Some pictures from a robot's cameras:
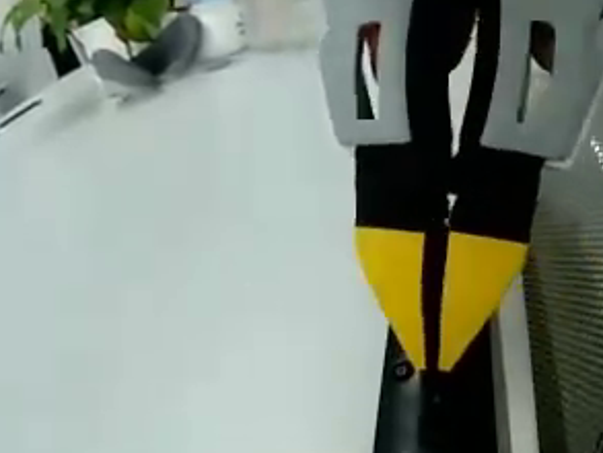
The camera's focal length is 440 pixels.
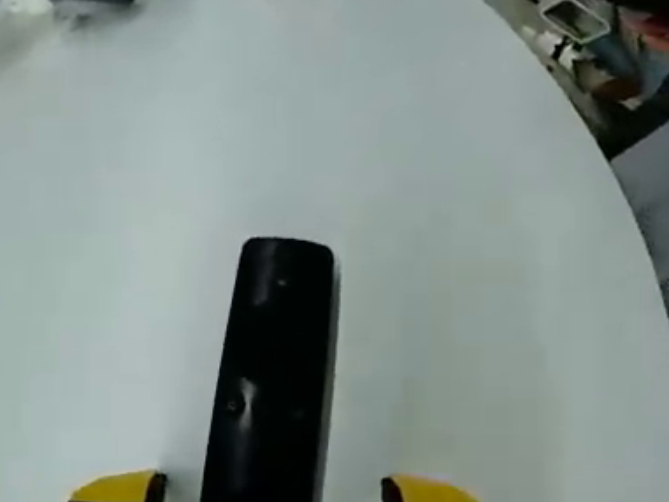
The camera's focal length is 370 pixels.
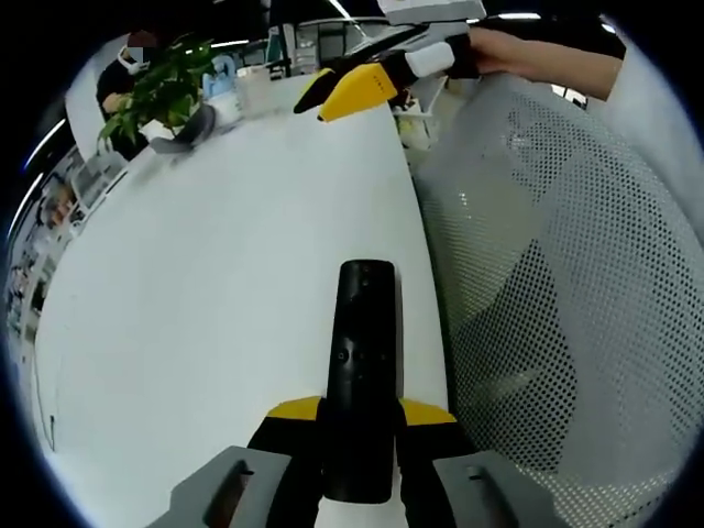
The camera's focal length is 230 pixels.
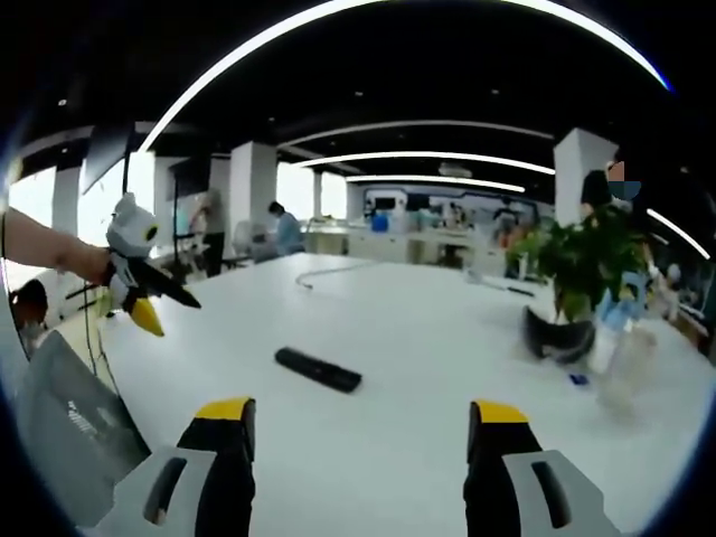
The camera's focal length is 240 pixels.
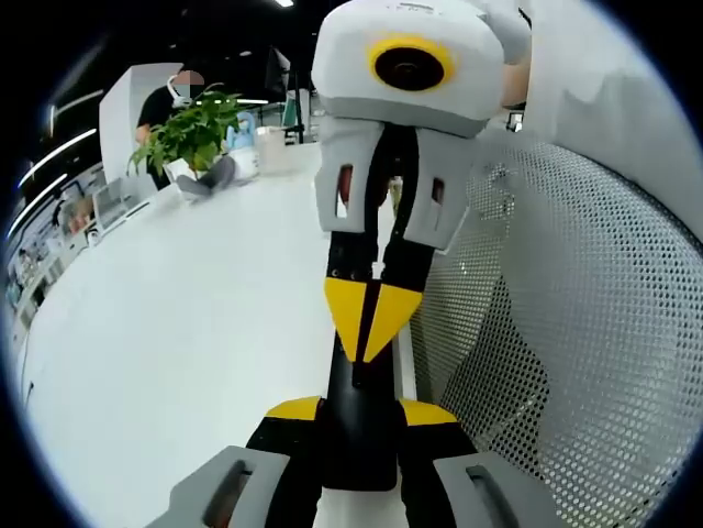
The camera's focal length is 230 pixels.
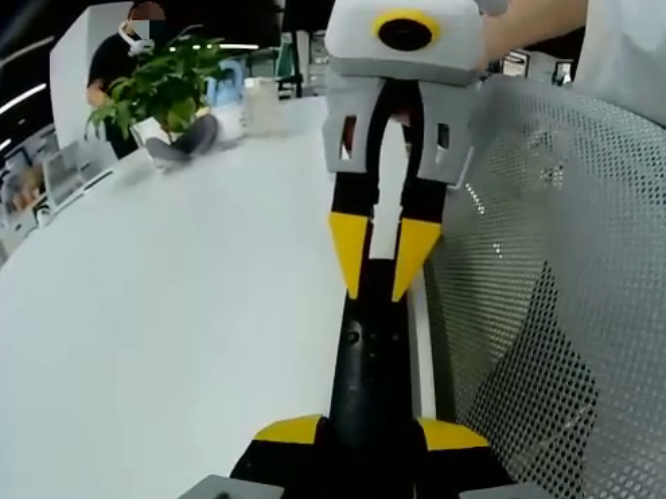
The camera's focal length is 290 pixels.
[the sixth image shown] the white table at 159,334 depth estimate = 0.18 metres
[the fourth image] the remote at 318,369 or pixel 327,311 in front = the remote at 318,369
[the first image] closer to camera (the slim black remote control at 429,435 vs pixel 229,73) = the slim black remote control at 429,435
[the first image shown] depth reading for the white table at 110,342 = 0.20 metres
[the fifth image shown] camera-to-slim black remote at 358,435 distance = 0.09 metres
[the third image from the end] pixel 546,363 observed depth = 0.33 metres
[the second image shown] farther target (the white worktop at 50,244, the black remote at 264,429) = the white worktop
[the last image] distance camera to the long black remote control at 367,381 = 0.12 metres
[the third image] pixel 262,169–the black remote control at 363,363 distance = 0.28 metres
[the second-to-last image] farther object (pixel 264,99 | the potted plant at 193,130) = pixel 264,99
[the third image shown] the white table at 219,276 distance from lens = 0.17 metres
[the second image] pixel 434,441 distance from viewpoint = 0.13 metres
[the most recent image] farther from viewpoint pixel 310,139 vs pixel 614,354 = pixel 310,139
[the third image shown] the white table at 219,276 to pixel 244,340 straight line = 0.07 metres
